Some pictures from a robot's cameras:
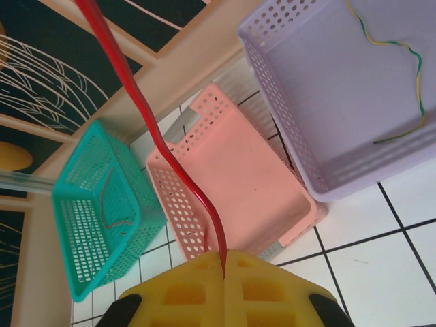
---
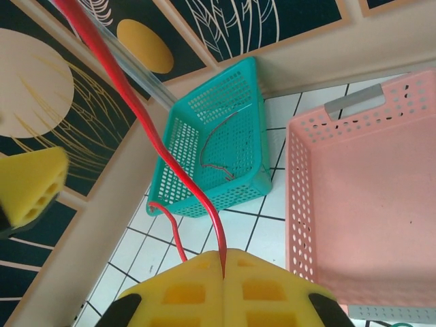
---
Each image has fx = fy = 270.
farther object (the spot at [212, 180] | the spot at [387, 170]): The spot at [212, 180].
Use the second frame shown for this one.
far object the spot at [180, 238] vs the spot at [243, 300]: The spot at [180, 238].
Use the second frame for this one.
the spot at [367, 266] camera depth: 0.339 m.
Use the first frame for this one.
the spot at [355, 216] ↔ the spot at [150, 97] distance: 0.512 m.
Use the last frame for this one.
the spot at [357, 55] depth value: 0.510 m.
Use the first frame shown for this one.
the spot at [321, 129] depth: 0.407 m.
